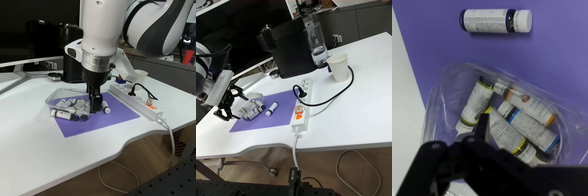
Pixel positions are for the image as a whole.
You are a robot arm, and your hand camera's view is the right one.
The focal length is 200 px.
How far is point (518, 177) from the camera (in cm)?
8.0
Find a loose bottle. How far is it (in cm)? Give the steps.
Position in the image: (495, 21)
Edge pixels: (459, 21), (532, 21)
Apparent size = 532 − 459 = 73 px
True size ≈ 8.0 cm
Depth = focal length × true size ÷ apparent size = 200 × 8.0 ÷ 73 = 21.9 cm
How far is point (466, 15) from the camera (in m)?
0.219
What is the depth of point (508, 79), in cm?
23.8
